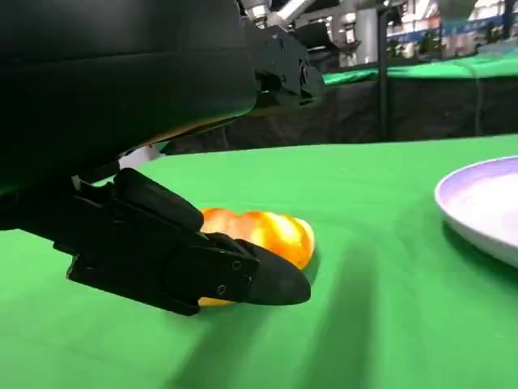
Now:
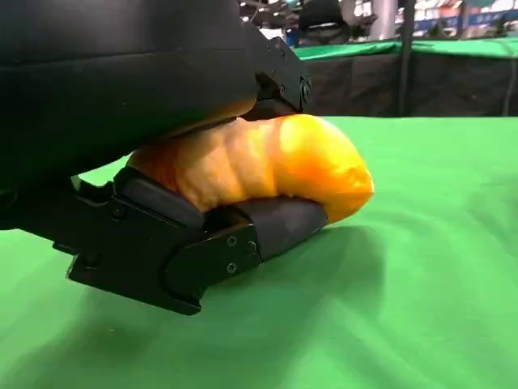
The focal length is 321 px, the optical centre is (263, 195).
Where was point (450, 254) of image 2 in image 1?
[375, 251]
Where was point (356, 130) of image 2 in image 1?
[334, 158]
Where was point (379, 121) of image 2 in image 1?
[354, 148]
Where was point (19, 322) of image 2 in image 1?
[110, 309]
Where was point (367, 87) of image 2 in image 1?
[351, 111]
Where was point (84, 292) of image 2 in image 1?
hidden
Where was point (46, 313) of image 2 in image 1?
[124, 303]
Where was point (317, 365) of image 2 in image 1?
[286, 314]
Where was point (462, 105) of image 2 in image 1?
[438, 122]
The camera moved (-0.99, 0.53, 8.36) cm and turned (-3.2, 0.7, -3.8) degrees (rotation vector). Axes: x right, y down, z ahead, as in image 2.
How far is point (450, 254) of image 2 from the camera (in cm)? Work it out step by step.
In image 1: (375, 251)
Lens distortion: small
Corrected for the turn = (375, 251) rotated by (3.2, -0.7, 3.8) degrees = (366, 240)
Parallax in x = 366 − 450 = -84 px
Pixels from centre = 366 − 263 = 103 px
Depth = (focal length × move right − pixels from centre × move ahead) ÷ parallax = (321 × (-0.99) − 103 × 8.36) ÷ (-84) = (-317.79 − 861.08) ÷ (-84) = -1178.87 ÷ (-84) = 14.0 cm
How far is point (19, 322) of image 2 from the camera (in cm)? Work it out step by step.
In image 1: (110, 309)
Lens distortion: small
Corrected for the turn = (110, 309) rotated by (3.2, -0.7, 3.8) degrees = (101, 279)
Parallax in x = 101 − 19 = 82 px
Pixels from centre = 101 − 263 = -162 px
Depth = (focal length × move right − pixels from centre × move ahead) ÷ parallax = (321 × (-0.99) − (-162) × 8.36) ÷ 82 = (-317.79 − (-1354.32)) ÷ 82 = 1036.53 ÷ 82 = 12.6 cm
